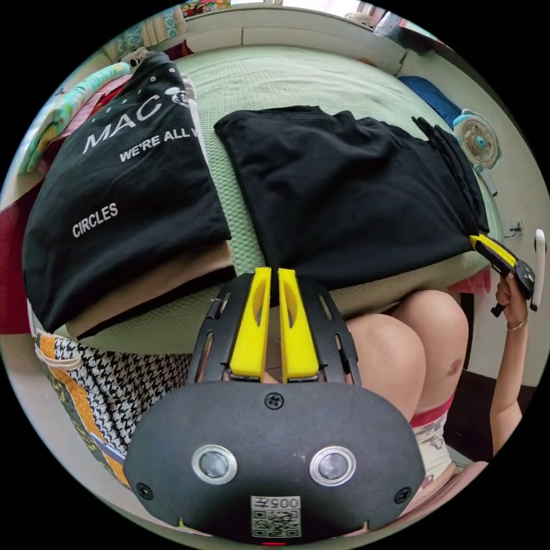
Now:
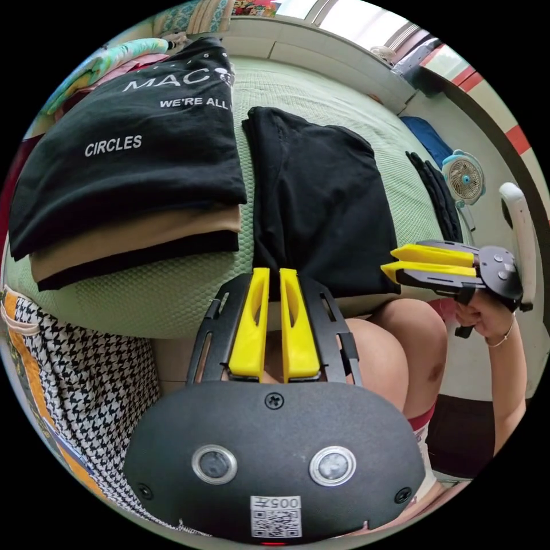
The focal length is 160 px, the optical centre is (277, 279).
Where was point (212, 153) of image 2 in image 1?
[186, 194]
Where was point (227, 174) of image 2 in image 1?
[204, 216]
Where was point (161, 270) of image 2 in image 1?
[177, 304]
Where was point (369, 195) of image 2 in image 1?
[373, 180]
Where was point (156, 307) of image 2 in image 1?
[181, 332]
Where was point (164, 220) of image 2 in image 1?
[164, 273]
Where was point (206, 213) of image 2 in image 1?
[198, 257]
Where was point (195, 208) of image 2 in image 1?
[187, 255]
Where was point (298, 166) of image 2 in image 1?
[285, 168]
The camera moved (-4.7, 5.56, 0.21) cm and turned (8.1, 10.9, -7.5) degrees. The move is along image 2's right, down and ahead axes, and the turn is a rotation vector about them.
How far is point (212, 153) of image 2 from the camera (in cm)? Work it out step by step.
In image 1: (186, 194)
Lens distortion: too large to triangulate
Depth by eye ≈ 14.5 cm
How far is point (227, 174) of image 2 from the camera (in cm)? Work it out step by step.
In image 1: (204, 216)
Lens distortion: too large to triangulate
Depth by eye ≈ 15.2 cm
